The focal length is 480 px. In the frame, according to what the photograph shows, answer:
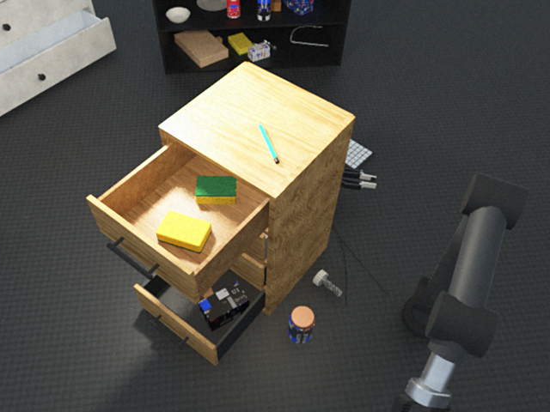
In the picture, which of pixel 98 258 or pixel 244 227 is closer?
pixel 244 227

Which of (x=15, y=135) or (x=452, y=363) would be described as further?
(x=15, y=135)

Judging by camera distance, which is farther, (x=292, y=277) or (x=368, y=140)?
(x=368, y=140)

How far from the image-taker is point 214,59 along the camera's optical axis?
2.116m

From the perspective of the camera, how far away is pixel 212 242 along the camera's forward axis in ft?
3.481

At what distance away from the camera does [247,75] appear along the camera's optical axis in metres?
1.209

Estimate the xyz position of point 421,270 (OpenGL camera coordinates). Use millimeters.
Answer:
(461, -205, -1530)

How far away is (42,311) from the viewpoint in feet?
4.599

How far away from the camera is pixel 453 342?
0.941 meters

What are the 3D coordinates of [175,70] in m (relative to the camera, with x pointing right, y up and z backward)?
(-0.429, 0.585, -2.083)

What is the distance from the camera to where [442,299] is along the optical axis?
95.1cm

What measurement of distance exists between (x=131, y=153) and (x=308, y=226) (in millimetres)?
850

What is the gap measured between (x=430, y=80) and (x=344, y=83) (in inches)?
14.98

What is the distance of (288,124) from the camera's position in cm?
110.5

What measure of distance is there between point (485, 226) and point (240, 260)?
0.591 m

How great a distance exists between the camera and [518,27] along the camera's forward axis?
238.8 cm

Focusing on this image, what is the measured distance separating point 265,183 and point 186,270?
24.7 cm
